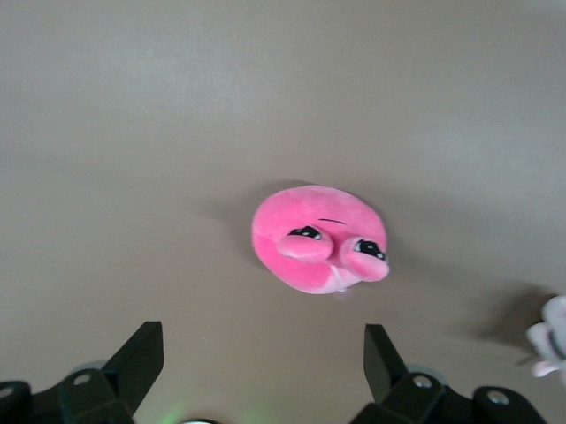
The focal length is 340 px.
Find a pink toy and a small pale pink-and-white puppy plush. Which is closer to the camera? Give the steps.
Pink toy: pixel (317, 236), depth ≈ 38.8 cm
Small pale pink-and-white puppy plush: pixel (546, 336), depth ≈ 55.2 cm
Depths: 38.8 < 55.2
Answer: pink toy
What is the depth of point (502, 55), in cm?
48.5
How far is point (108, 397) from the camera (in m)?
0.098
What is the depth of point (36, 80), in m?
0.526
